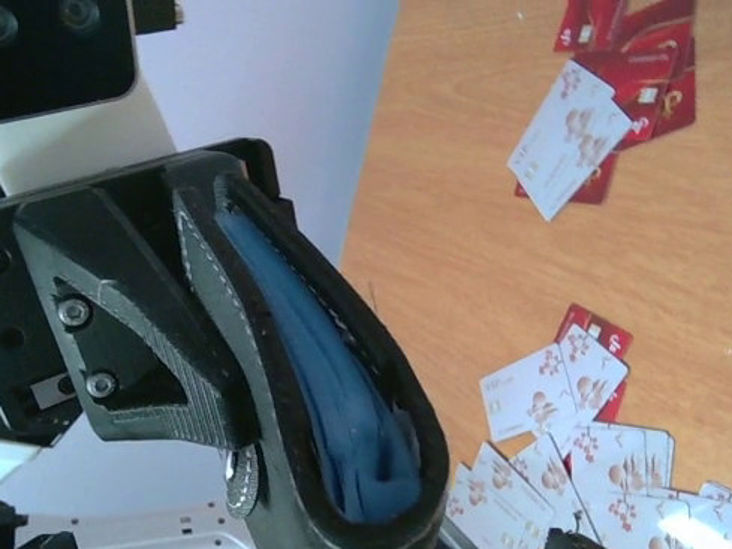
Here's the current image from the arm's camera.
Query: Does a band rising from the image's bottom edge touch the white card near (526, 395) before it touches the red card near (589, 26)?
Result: yes
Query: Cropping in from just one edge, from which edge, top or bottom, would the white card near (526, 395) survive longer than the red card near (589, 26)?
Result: top
